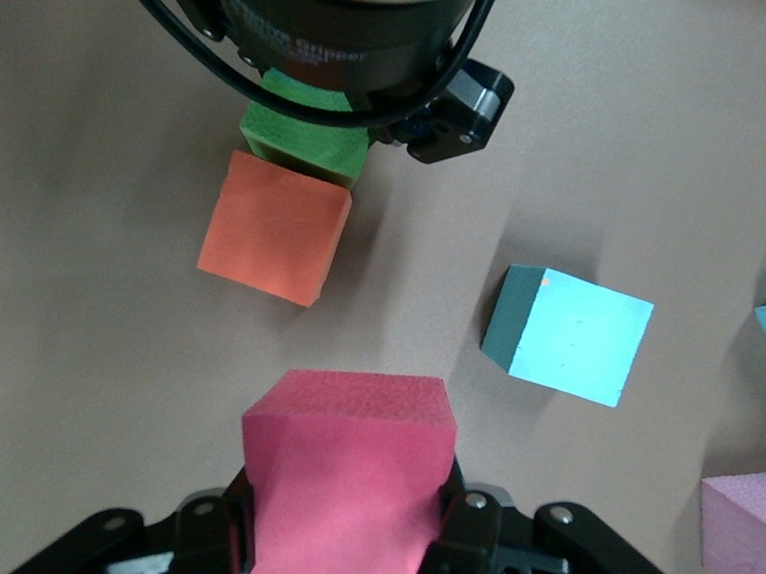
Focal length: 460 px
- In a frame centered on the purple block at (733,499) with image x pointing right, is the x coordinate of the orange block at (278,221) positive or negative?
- negative
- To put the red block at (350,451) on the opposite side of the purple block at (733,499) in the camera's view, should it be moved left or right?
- right
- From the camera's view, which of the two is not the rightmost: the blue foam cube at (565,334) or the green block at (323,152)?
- the green block
